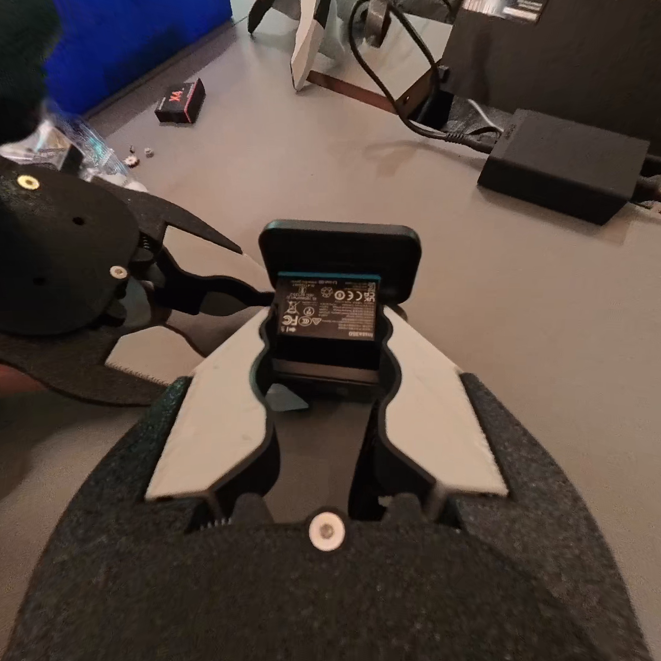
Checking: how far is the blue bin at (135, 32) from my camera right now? Around 35 centimetres.
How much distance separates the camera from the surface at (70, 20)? Around 30 centimetres.
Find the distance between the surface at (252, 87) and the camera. Around 35 centimetres.
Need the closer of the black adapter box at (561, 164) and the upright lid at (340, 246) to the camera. The upright lid.
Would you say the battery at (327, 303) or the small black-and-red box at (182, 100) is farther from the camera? The small black-and-red box.
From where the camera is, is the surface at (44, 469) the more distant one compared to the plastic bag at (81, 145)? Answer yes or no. No.
